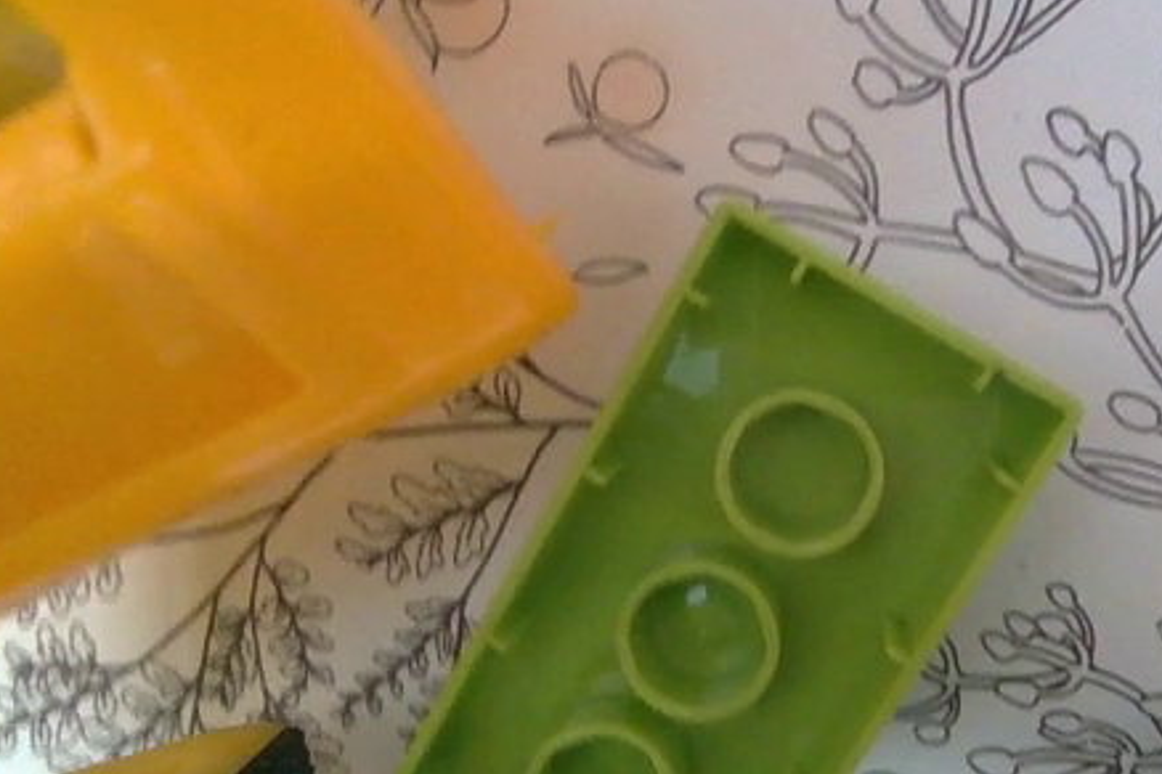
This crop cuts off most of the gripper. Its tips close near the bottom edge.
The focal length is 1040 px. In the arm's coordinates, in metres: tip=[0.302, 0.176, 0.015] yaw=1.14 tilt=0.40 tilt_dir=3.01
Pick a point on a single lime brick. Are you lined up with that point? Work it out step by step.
Single lime brick: at (714, 626)
Where the gripper would land: (747, 767)
Error right in the image ~ -0.002 m
Error up in the image ~ 0.014 m
Image right, in the arm's axes = (cos(yaw), sin(yaw)) = (cos(1.14), sin(1.14)) = (0.418, 0.909)
Image up, in the arm's axes = (-sin(yaw), cos(yaw)) = (-0.909, 0.418)
Move = error right * image right + error up * image up = -0.002 * (0.418, 0.909) + 0.014 * (-0.909, 0.418) = (-0.014, 0.004) m
Goal = tip + move = (0.302, 0.176) + (-0.014, 0.004) = (0.288, 0.180) m
Distance to move = sqrt((-0.014)**2 + 0.004**2) = 0.015 m
Lined up (within 0.02 m)? 0.015 < 0.02, so yes
